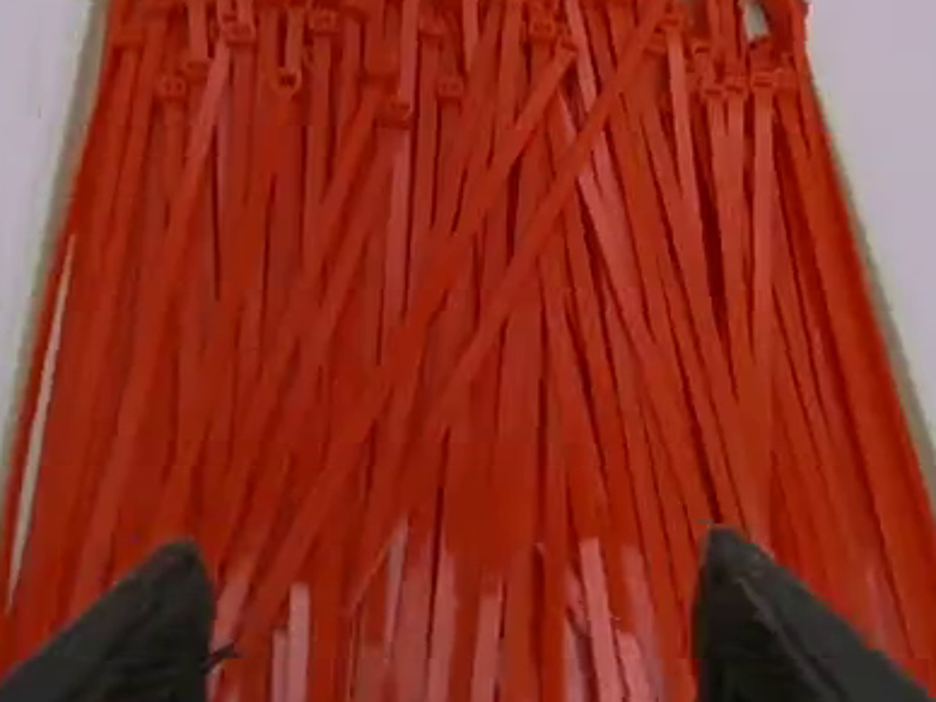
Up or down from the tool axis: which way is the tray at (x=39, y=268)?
Down
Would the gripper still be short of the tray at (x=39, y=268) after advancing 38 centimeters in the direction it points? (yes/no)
No
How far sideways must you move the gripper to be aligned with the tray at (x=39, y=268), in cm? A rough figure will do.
Left 12 centimeters
